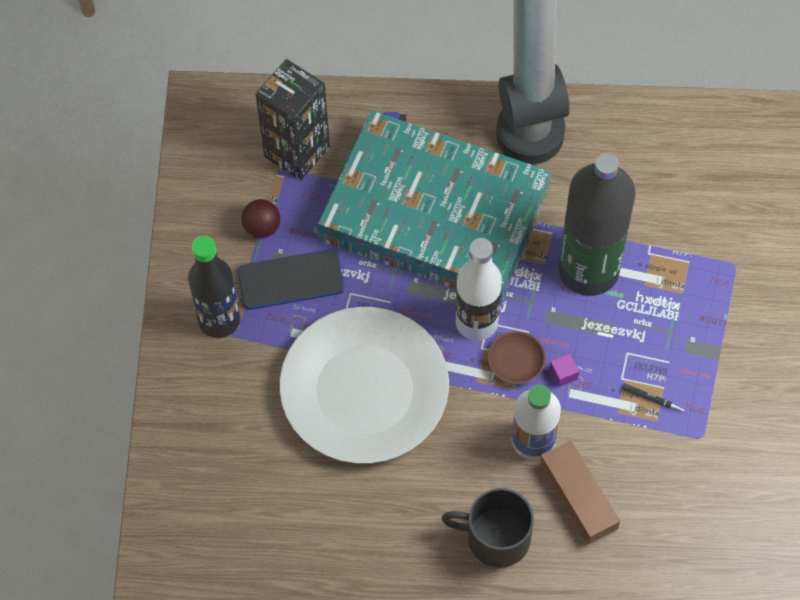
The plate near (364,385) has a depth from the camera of 2.84 m.
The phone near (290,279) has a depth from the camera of 2.91 m.
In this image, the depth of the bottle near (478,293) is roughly 2.74 m.
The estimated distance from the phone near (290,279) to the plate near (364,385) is 0.19 m.
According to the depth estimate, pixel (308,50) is 4.13 m from the camera.
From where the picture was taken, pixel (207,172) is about 2.99 m away.
